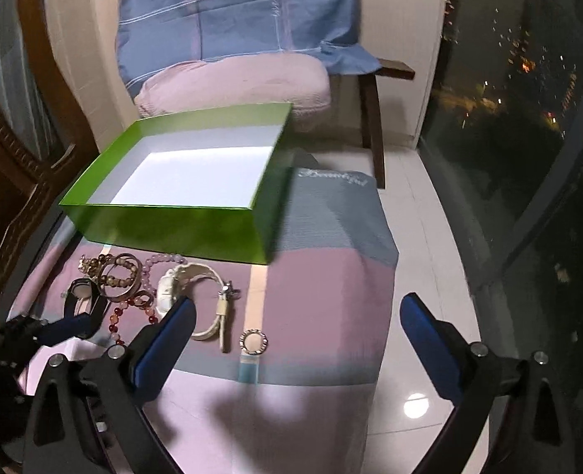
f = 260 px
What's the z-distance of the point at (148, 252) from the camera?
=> About 0.255 m
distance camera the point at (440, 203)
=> About 0.876 m
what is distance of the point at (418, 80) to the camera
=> About 0.825 m
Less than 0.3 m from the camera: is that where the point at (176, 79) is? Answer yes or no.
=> No
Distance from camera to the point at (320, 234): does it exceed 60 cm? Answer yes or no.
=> No
